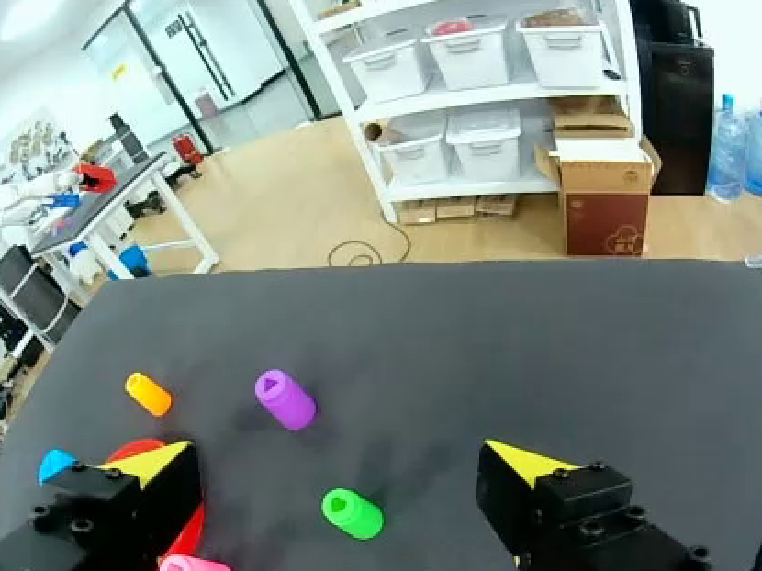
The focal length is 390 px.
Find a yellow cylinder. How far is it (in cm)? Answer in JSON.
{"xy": [142, 388], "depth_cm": 40.0}
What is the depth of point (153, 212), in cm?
321.3
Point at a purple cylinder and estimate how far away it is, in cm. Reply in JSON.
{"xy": [276, 390], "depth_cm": 31.5}
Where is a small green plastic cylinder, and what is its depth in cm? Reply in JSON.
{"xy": [346, 509], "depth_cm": 22.6}
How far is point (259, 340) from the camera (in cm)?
44.7
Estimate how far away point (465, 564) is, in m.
0.216
